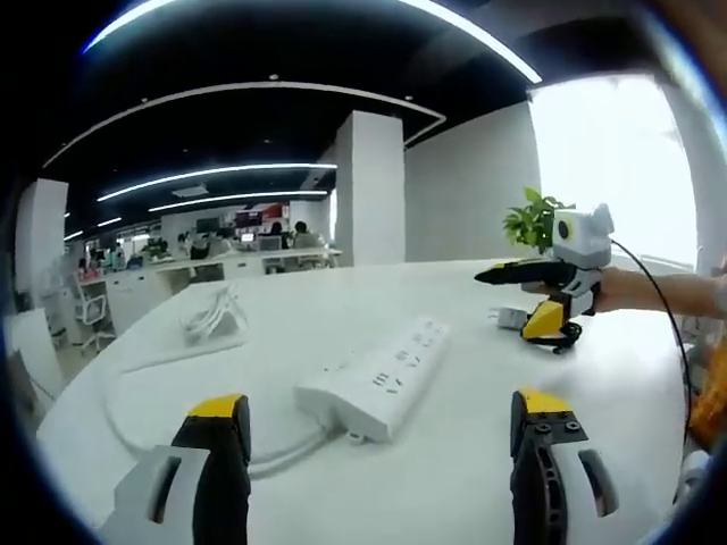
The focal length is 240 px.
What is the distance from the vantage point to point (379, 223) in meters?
3.101

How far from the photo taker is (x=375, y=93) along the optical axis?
2.200 m

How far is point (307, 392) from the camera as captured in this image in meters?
0.177

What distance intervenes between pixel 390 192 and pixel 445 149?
1.041 m

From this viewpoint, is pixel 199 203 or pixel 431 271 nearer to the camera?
pixel 431 271

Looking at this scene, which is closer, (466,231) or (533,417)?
(533,417)

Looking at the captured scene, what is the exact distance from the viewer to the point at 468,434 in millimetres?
150

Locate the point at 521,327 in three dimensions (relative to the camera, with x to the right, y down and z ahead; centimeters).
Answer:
(23.6, 6.7, 33.0)

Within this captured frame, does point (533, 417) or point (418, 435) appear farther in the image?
point (418, 435)

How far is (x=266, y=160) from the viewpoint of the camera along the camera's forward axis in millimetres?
3964

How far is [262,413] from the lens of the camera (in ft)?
0.567

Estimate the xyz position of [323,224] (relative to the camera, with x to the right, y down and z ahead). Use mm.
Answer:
(-1158, -1390, 5221)

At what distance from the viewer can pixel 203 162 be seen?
10.896ft

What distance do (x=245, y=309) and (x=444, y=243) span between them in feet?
10.195

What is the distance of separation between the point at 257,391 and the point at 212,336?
0.587ft

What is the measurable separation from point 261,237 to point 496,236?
3.661m

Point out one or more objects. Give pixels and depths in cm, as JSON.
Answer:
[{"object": "white table", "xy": [454, 477], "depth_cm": 11.2}, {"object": "white power strip", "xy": [375, 375], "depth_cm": 19.3}, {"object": "potted plant", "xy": [528, 221], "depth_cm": 81.3}, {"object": "small pale block", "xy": [509, 319], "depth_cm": 34.1}]

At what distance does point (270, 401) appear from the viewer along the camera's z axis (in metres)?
0.191
